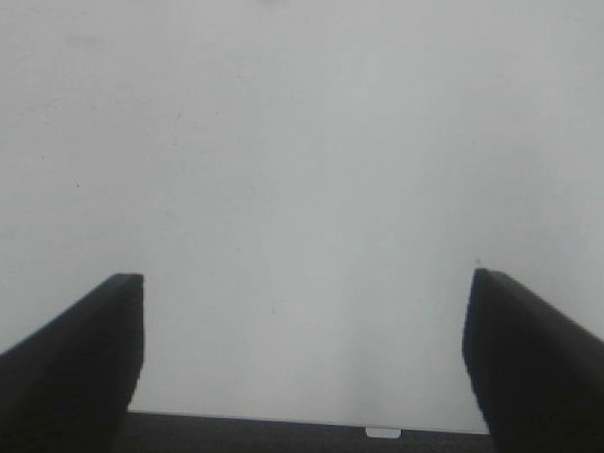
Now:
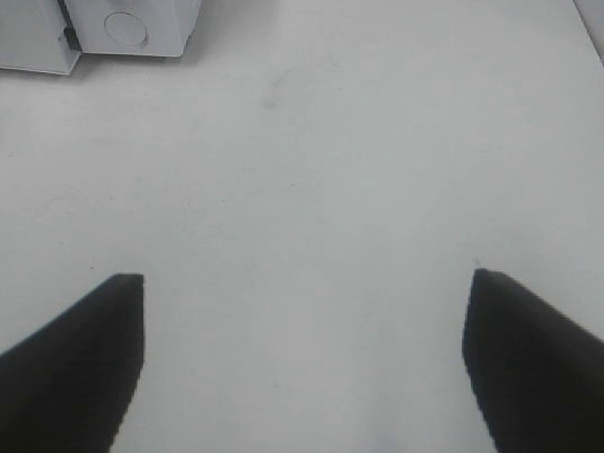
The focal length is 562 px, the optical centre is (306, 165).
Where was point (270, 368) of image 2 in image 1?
[267, 296]
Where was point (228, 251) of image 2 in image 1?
[222, 171]
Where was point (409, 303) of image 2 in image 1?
[411, 230]
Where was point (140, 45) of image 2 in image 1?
out of view
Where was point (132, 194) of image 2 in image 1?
[116, 104]
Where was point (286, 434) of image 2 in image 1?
[283, 362]
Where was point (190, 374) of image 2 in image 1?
[185, 301]
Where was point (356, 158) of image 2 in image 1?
[361, 66]
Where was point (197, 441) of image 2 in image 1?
[194, 367]
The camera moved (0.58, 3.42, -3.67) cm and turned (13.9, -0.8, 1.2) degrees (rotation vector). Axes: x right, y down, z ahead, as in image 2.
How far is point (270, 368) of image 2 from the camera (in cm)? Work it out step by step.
Same point in image 1: (267, 296)
Lens distortion: small
With the camera's turn undone = (267, 296) rotated by (-13.9, 0.8, -1.2) degrees = (276, 452)
Parallax in y = 452 - 368 = 84 px
Pixels from centre = 452 - 165 = 287 px
Depth = (focal length × move down - pixels from centre × move ahead) / parallax = (562 × 3.42 - 287 × (-3.67)) / 84 = (1922.04 - (-1053.29)) / 84 = 2975.33 / 84 = 35.4 cm
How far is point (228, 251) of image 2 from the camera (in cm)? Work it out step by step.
Same point in image 1: (222, 171)
Lens distortion: small
With the camera's turn undone = (222, 171) rotated by (-13.9, 0.8, -1.2) degrees = (229, 312)
Parallax in y = 312 - 251 = 61 px
Pixels from centre = 312 - 165 = 147 px
Depth = (focal length × move down - pixels from centre × move ahead) / parallax = (562 × 3.42 - 147 × (-3.67)) / 61 = (1922.04 - (-539.49)) / 61 = 2461.53 / 61 = 40.4 cm
